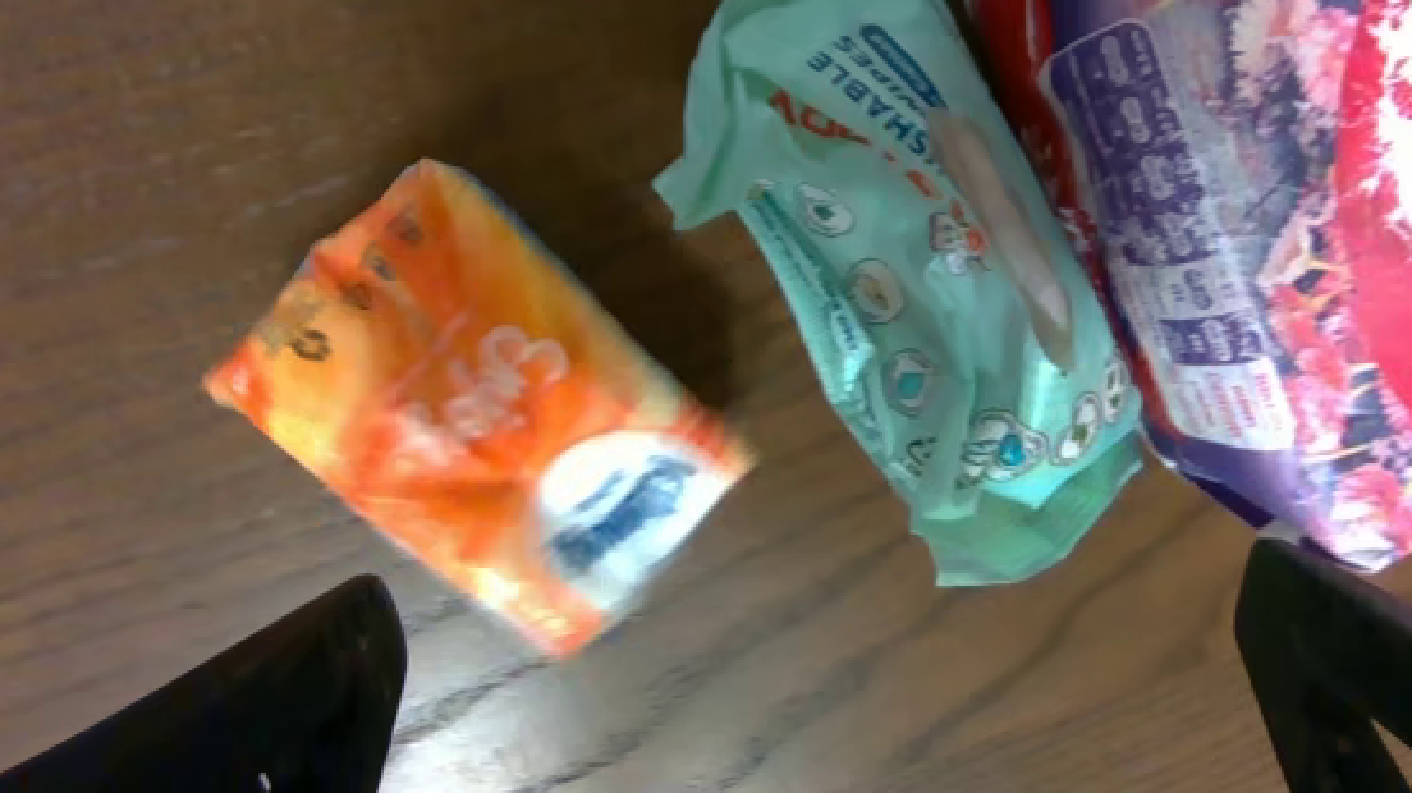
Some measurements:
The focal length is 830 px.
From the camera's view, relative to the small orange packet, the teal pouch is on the right.
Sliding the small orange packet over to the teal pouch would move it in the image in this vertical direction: up.
